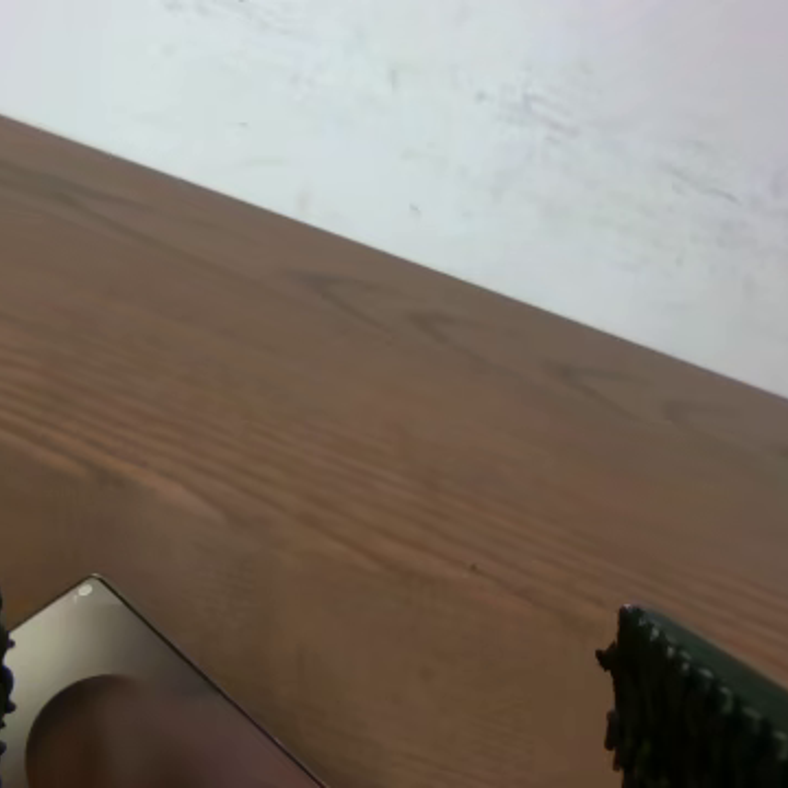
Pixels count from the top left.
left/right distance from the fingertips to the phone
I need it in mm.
Left: 62 mm
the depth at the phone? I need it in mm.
219 mm
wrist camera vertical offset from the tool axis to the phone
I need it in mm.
Down: 115 mm
